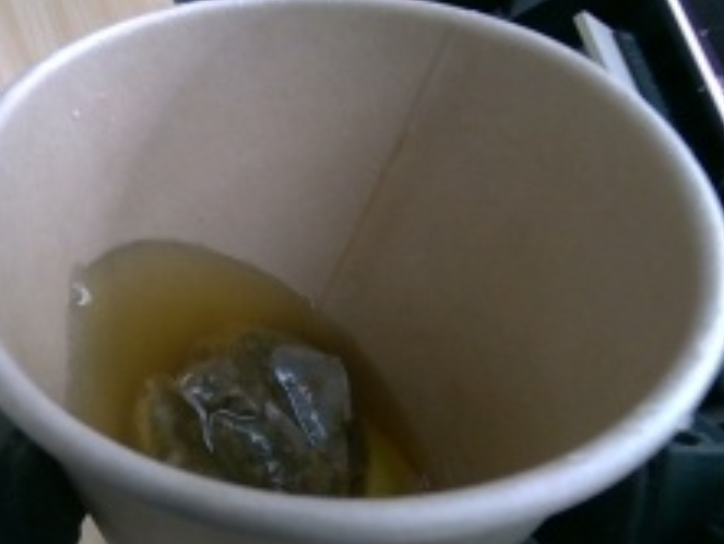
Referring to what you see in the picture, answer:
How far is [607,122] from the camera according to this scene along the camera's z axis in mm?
83

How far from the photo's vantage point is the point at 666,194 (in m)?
0.075

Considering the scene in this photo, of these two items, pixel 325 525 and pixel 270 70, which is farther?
pixel 270 70

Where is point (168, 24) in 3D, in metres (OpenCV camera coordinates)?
(-0.023, -0.030, 0.085)

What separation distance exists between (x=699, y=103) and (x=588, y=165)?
6.002 ft

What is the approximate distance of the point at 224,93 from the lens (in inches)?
3.70

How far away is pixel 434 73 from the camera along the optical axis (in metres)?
0.095

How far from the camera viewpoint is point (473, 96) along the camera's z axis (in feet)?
0.308

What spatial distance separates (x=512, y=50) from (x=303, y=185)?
0.118 feet

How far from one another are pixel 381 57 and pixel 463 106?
1.2 centimetres

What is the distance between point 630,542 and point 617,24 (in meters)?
1.875

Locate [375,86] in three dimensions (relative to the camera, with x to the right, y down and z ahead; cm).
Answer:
(0.1, -2.4, 9.7)

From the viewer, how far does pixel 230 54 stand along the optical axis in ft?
0.300

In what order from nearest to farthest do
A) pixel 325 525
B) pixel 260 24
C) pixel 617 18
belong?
pixel 325 525 < pixel 260 24 < pixel 617 18

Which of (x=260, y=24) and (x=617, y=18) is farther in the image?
(x=617, y=18)

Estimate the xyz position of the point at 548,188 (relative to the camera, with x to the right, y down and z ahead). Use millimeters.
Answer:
(21, -10, 90)

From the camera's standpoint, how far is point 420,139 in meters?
0.099

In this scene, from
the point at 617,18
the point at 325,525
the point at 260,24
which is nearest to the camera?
the point at 325,525

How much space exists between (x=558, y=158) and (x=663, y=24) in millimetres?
1840

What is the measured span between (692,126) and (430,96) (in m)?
1.826

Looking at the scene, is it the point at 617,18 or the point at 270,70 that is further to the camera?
the point at 617,18

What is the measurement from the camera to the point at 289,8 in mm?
90

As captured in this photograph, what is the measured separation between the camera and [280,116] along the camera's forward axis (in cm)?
9.8
